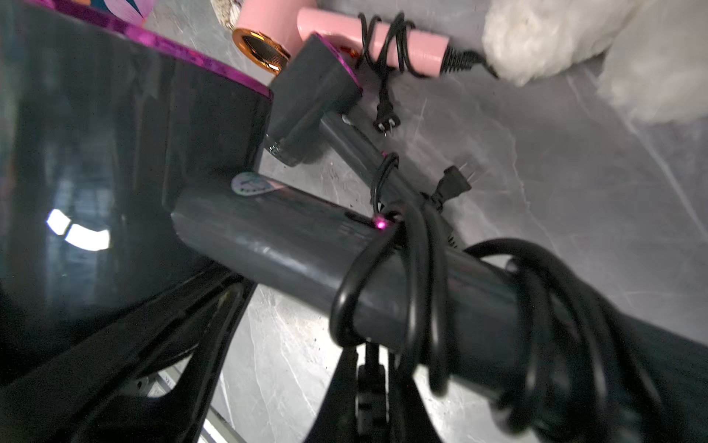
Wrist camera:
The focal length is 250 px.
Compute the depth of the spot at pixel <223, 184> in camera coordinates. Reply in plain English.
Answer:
About 88 millimetres from the camera.
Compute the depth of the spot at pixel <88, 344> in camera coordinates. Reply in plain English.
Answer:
About 76 millimetres from the camera.
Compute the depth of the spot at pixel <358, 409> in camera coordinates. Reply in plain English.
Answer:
About 72 millimetres from the camera.
